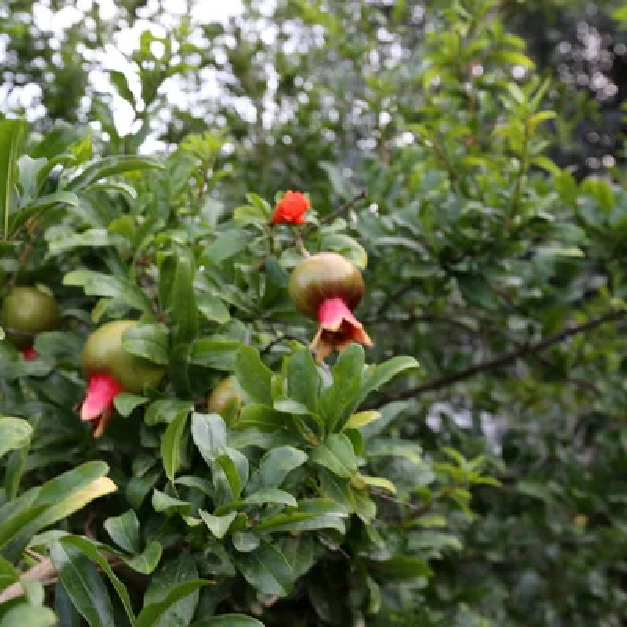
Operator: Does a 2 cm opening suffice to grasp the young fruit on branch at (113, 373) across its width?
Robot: no
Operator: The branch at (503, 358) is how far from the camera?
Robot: approximately 87.4 cm
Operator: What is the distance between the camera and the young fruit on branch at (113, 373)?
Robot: approximately 61.8 cm
